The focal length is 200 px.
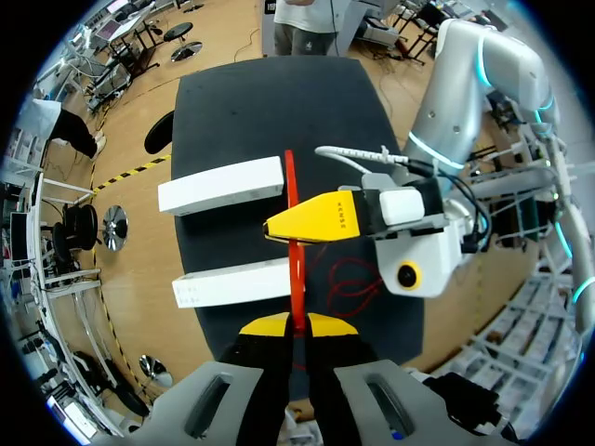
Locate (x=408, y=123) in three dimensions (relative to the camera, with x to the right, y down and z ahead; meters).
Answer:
(1.031, -1.038, 1.504)

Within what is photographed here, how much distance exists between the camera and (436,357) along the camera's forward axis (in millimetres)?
1443

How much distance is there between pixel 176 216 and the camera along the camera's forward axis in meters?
0.45

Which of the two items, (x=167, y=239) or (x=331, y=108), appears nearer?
(x=331, y=108)

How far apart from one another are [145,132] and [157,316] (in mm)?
1534

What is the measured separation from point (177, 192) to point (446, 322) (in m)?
2.31

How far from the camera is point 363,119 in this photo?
530mm

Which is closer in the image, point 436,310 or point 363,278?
point 363,278

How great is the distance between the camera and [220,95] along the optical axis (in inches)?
18.55

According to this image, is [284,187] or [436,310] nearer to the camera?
[284,187]

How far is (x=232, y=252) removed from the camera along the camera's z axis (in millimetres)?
469

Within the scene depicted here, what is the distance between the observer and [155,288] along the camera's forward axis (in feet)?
3.71

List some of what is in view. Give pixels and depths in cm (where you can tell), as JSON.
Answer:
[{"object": "dark table mat", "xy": [243, 112], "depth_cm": 48.0}, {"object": "thin red strap", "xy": [293, 199]}]

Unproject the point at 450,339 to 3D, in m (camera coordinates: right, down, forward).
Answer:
(1.648, 1.221, 1.467)

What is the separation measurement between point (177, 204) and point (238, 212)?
0.529 ft

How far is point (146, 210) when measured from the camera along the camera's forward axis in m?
1.14

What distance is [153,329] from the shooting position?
3.624ft

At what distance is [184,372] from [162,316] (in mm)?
554
